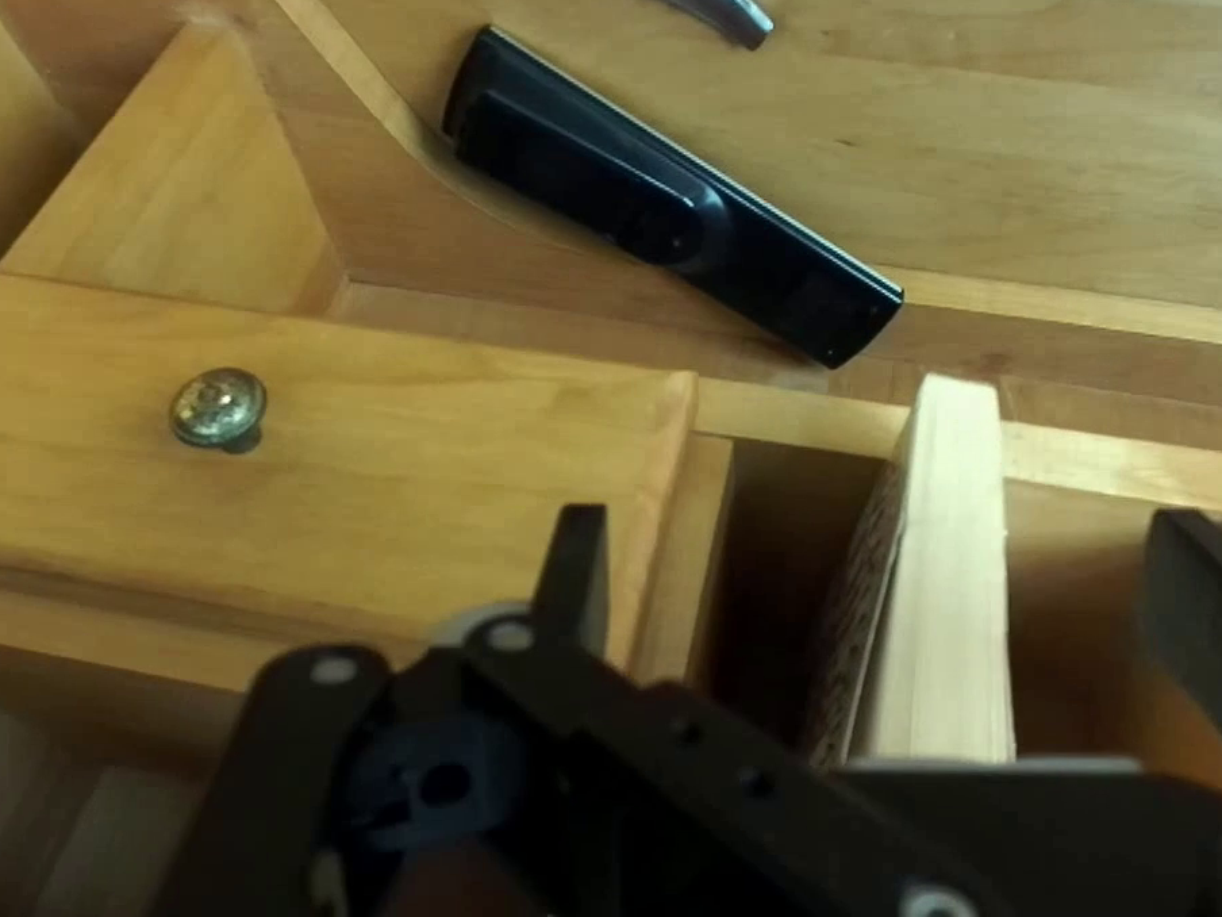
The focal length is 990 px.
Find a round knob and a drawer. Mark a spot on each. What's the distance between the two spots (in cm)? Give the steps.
Round knob: pixel (216, 407), depth ~ 22.5 cm
Drawer: pixel (380, 469), depth ~ 23.4 cm
Offset across the image ~ 3.7 cm
Depth offset = 23.4 - 22.5 = 0.9 cm
Distance = sqrt(offset across the image**2 + depth offset**2) = sqrt(3.7**2 + 0.9**2) = 3.8 cm
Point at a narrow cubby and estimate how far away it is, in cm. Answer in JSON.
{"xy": [790, 525], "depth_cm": 29.0}
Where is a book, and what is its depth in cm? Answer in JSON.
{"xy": [960, 578], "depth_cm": 19.6}
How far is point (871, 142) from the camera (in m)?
0.371
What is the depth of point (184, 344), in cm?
25.4
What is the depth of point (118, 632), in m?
0.232
